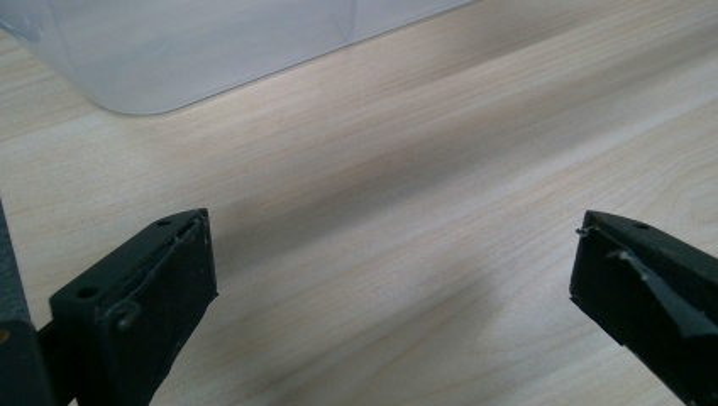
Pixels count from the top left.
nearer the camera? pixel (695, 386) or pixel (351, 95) pixel (695, 386)
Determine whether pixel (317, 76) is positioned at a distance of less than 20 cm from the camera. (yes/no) yes
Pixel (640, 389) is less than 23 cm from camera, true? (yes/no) yes
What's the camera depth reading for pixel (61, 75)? around 12.8 cm
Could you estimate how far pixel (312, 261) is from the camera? around 12.0 cm
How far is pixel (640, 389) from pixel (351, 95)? around 13.7 cm
